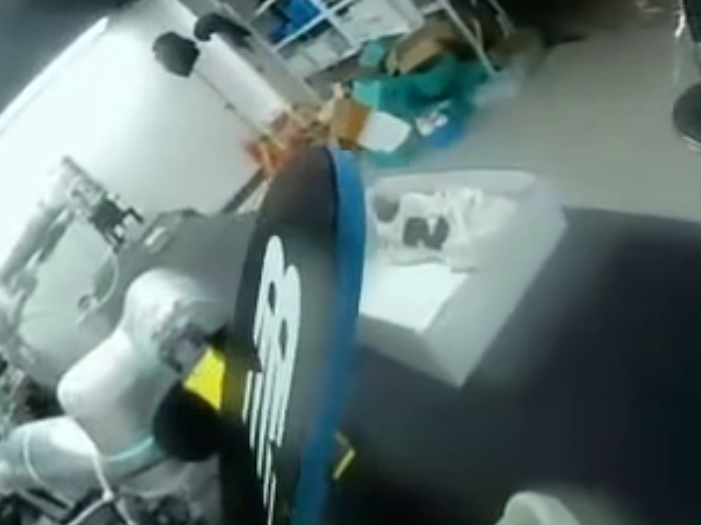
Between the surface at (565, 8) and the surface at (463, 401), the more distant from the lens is the surface at (565, 8).
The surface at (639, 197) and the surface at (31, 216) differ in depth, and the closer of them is the surface at (31, 216).
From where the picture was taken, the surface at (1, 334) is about 1.32 m away.
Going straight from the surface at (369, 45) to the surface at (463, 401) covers 3.46 m.
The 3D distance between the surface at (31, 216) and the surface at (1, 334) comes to 0.41 m.
